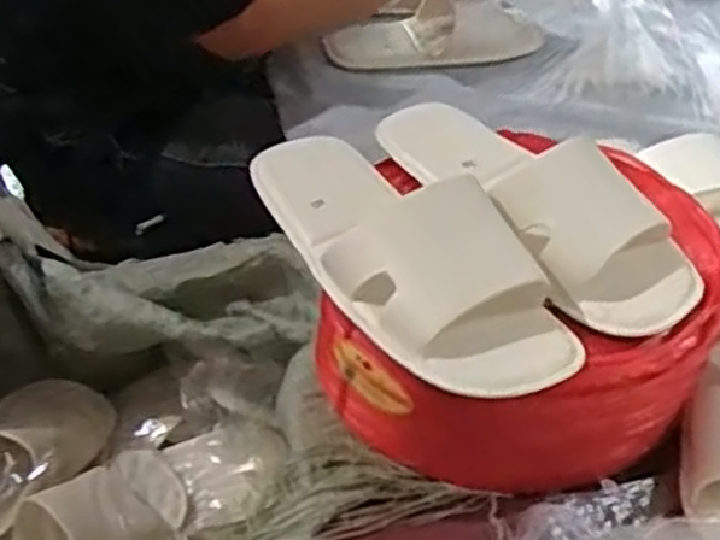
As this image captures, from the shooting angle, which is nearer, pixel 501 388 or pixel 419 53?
pixel 501 388

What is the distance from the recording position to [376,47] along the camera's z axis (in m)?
1.105

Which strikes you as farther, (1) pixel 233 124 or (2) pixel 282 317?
(1) pixel 233 124

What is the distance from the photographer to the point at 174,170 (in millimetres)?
1113

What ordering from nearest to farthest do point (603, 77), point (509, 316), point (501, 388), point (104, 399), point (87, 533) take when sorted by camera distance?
point (501, 388) → point (509, 316) → point (87, 533) → point (104, 399) → point (603, 77)

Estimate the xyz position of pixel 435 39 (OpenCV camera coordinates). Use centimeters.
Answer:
(9.0, -27.4, 111.9)

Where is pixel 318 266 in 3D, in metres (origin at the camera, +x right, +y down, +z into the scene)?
(-0.027, -0.002, 0.624)

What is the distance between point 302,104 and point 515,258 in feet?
1.606

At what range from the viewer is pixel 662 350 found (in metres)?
0.599

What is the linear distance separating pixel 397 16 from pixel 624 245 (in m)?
0.604

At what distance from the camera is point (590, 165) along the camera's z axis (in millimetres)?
634

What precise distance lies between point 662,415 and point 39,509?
524 mm

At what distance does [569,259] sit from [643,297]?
54 mm

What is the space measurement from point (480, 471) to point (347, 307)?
153 millimetres

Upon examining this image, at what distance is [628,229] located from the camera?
624 mm

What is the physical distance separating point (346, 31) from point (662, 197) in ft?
1.685

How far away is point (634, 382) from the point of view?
23.61 inches

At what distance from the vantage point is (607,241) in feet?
2.029

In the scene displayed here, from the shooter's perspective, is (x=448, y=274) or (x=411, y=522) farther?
(x=411, y=522)

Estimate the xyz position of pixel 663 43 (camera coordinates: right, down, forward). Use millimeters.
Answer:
(374, -279, 1174)

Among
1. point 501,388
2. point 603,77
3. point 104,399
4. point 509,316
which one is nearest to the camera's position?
point 501,388

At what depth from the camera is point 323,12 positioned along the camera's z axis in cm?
99.0

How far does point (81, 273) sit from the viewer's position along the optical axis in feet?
2.942
